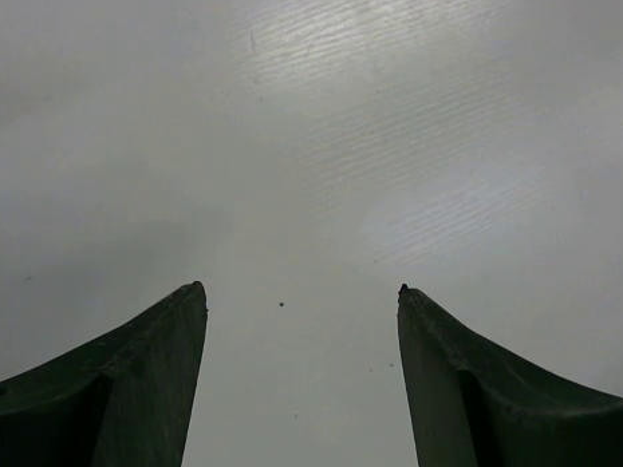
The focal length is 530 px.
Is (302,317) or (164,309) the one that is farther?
(302,317)

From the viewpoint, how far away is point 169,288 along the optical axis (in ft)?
0.99

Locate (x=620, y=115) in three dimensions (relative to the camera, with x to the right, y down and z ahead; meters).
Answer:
(0.211, -0.080, 0.349)

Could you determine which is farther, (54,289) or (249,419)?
(249,419)

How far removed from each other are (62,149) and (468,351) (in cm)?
23.7

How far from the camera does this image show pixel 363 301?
0.34 m

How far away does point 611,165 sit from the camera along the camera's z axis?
14.12 inches

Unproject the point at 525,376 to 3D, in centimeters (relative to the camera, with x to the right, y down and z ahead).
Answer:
(3.4, 2.3, 8.2)

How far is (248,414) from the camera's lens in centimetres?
33.8

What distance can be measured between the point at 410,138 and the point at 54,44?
0.641 feet

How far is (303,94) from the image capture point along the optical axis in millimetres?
291

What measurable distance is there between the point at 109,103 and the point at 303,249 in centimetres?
13.3

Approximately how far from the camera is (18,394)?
0.07 m

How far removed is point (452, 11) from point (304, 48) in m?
0.09

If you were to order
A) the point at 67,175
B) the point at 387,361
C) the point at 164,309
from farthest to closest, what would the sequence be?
the point at 387,361 → the point at 67,175 → the point at 164,309

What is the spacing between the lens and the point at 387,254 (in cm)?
33.2

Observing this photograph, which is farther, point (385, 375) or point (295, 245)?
point (385, 375)

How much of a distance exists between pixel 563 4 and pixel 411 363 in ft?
0.94

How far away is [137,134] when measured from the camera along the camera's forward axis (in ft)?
0.90

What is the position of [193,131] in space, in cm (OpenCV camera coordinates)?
(-6.3, -5.4, 28.2)

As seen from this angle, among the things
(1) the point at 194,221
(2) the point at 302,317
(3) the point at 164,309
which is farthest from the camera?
(2) the point at 302,317

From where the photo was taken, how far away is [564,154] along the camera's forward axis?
0.35m

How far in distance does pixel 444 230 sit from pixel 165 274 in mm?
175
